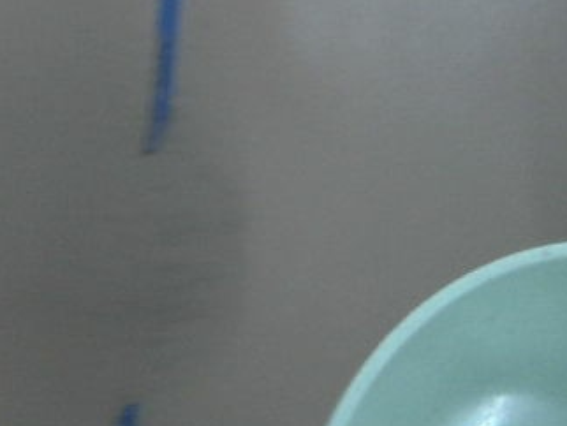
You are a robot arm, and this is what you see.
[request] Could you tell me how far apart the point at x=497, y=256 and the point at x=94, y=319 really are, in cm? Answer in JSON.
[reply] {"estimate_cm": 18.3}
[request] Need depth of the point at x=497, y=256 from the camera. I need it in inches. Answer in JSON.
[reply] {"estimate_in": 15.1}
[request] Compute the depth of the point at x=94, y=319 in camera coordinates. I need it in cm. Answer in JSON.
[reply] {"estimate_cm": 33.6}
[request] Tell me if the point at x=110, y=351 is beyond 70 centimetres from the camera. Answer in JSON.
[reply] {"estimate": false}
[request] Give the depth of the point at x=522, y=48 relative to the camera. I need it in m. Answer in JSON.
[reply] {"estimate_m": 0.407}
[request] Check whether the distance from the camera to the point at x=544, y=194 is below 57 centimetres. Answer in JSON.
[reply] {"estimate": true}
